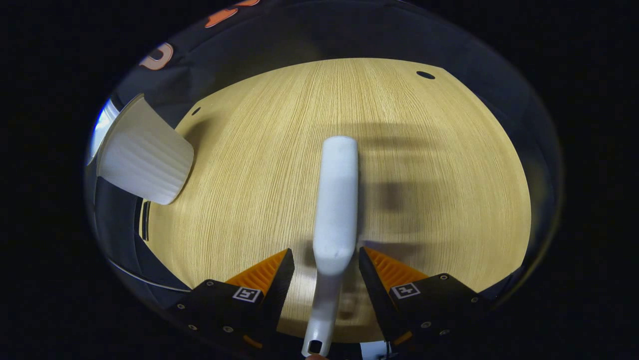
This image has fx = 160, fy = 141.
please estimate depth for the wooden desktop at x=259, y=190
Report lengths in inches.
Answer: roughly 7.1 inches
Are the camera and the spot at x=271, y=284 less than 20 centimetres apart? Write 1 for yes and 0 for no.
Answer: 1
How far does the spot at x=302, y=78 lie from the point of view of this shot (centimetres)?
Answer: roughly 27.7 centimetres
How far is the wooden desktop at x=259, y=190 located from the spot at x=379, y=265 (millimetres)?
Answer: roughly 153 millimetres
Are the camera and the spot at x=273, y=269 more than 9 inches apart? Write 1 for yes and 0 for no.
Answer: 0
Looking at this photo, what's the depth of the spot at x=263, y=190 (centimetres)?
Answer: roughly 17.9 centimetres
